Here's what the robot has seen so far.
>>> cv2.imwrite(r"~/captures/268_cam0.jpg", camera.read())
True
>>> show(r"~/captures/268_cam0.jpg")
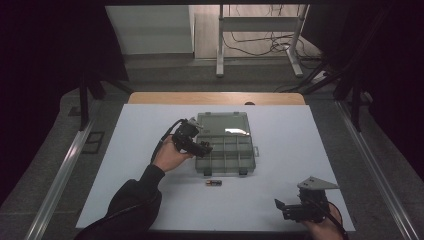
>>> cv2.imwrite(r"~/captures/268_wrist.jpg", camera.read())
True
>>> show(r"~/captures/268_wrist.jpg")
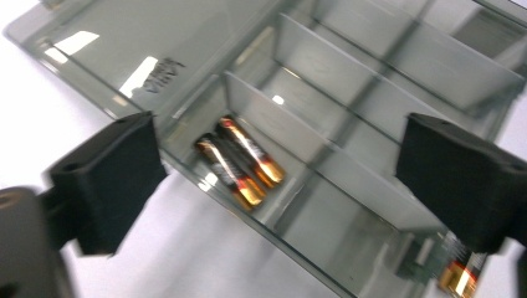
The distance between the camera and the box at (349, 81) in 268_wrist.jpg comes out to 157 mm.
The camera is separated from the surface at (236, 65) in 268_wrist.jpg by 180 mm.
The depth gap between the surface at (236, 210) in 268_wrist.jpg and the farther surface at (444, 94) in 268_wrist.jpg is 65 mm.
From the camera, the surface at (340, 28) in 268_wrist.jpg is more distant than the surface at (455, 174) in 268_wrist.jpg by 122 mm.
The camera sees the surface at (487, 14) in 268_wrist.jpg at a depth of 173 mm.
